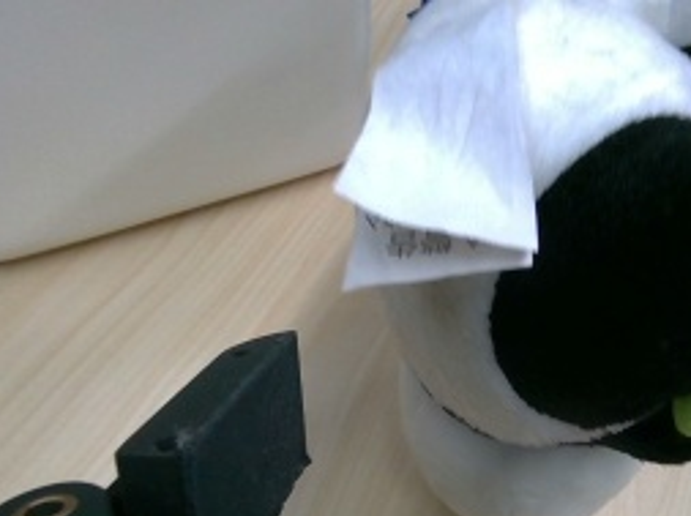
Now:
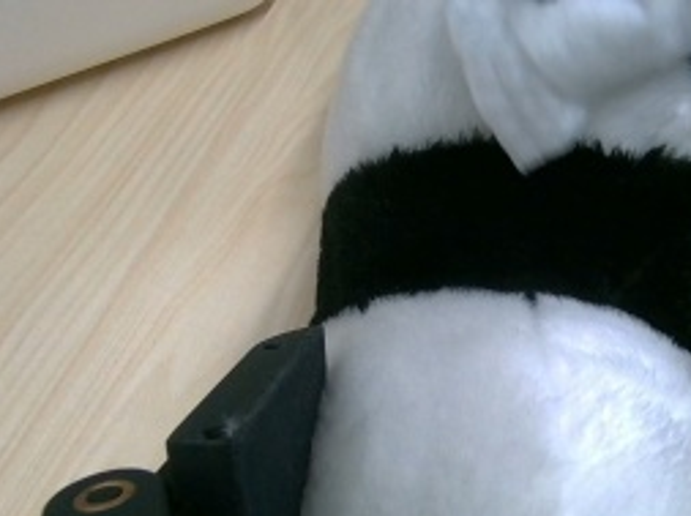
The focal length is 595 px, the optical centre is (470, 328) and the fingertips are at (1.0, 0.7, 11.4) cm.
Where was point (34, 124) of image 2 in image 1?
[169, 241]
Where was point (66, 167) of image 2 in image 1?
[193, 276]
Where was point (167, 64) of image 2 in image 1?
[270, 203]
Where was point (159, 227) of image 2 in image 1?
[260, 326]
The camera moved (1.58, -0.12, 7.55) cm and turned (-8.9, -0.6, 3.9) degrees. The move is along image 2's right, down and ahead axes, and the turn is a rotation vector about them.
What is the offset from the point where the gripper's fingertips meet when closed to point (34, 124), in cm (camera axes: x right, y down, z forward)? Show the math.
Match in image 1: (169, 241)
Lens distortion: small
Without the rotation = (169, 241) rotated by (8.9, 0.6, -3.9) degrees = (158, 166)
Parallax in x = 158 - 34 = 124 px
Pixels from centre = 158 - 470 = -312 px
Depth = (focal length * move right - pixels from centre * move ahead) / parallax = (595 * 1.58 - (-312) * 7.55) / 124 = (940.1 - (-2355.6)) / 124 = 3295.7 / 124 = 26.6 cm
Right of the camera: about -19.7 cm
Down from the camera: about -9.2 cm
Offset = (right, down, depth) - fingertips = (-19.7, -9.2, 26.6) - (1.0, 0.7, 11.4) = (-20.7, -9.9, 15.2) cm
If I closed now, would that point be between the fingertips? no
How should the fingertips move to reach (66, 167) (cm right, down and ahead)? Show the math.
Match in image 1: (193, 276)
Lens distortion: small
Without the rotation = (193, 276) rotated by (8.9, 0.6, -3.9) degrees = (188, 201)
Parallax in x = 188 - 66 = 122 px
Pixels from centre = 188 - 470 = -282 px
Depth = (focal length * move right - pixels from centre * move ahead) / parallax = (595 * 1.58 - (-282) * 7.55) / 122 = (940.1 - (-2129.1)) / 122 = 3069.2 / 122 = 25.2 cm
Right of the camera: about -17.3 cm
Down from the camera: about -6.9 cm
Offset = (right, down, depth) - fingertips = (-17.3, -6.9, 25.2) - (1.0, 0.7, 11.4) = (-18.3, -7.6, 13.8) cm
If I closed now, would that point be between the fingertips? no
